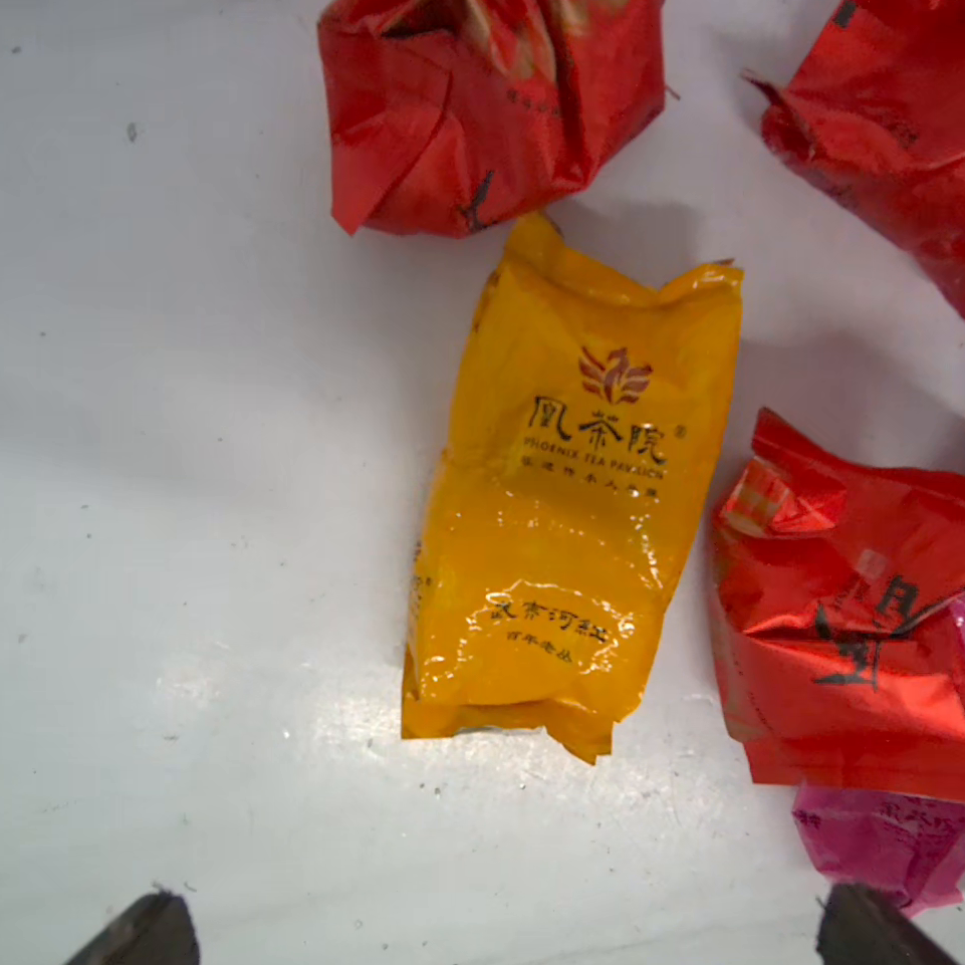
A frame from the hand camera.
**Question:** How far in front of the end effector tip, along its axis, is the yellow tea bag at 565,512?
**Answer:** 2.4 inches.

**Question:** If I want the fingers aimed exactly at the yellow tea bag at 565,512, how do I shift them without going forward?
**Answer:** Right by 0.8 inches and up by 1.1 inches.

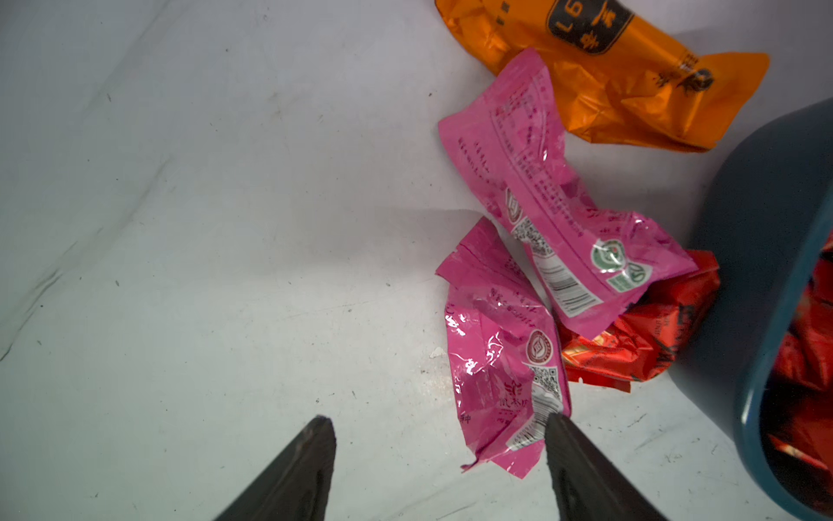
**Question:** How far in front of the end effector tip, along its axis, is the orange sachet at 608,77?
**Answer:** 2.9 inches.

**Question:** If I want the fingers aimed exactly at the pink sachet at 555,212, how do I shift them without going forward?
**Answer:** Right by 1.9 inches and up by 2.1 inches.

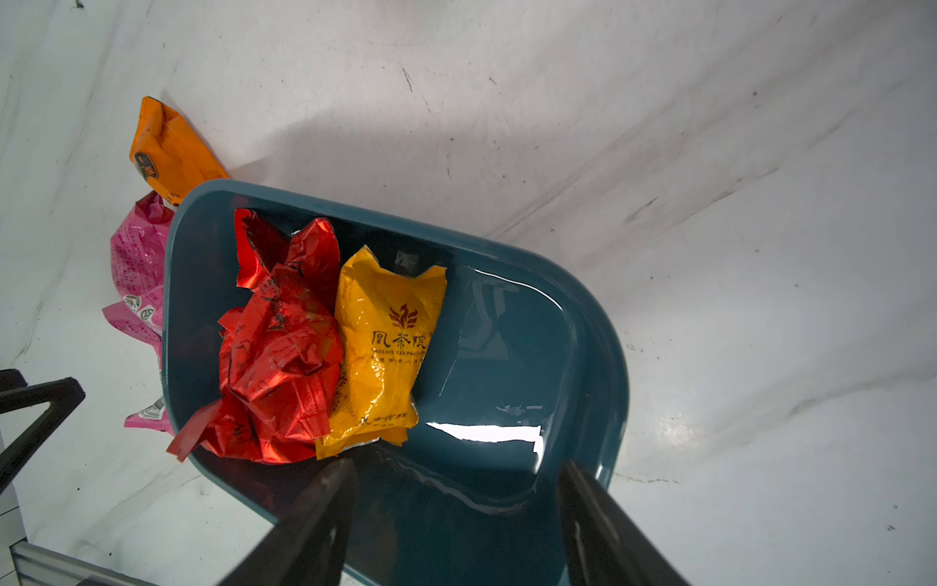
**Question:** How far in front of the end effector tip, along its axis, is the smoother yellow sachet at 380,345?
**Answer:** 2.6 inches.

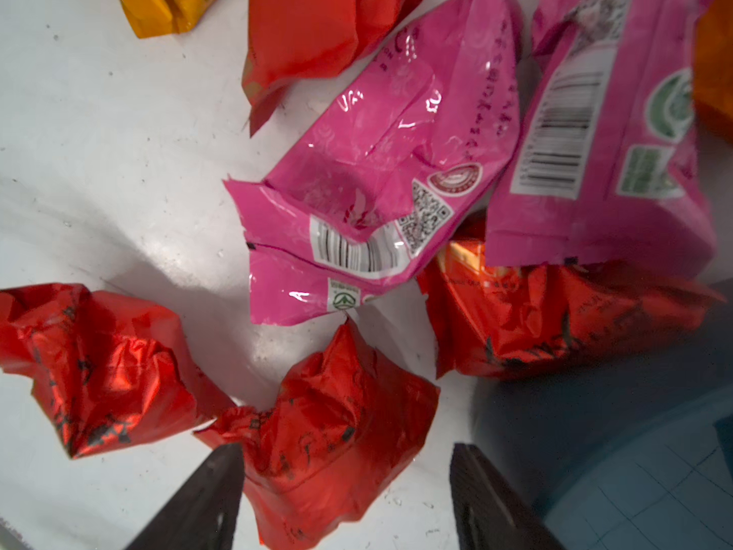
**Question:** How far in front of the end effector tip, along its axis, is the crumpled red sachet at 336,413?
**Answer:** 0.6 inches.

